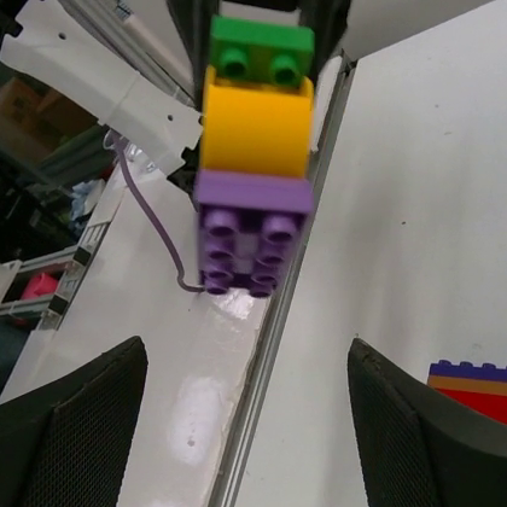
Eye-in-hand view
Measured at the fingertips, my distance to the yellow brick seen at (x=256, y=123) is 6.8cm.
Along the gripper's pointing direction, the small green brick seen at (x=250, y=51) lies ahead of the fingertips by 7.0cm.
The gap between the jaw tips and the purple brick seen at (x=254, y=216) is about 4.2cm.
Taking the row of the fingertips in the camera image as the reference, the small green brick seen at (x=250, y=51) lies above it.
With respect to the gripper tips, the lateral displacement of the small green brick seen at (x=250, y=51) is 0.1cm to the right.
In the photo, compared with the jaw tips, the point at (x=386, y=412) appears lower.
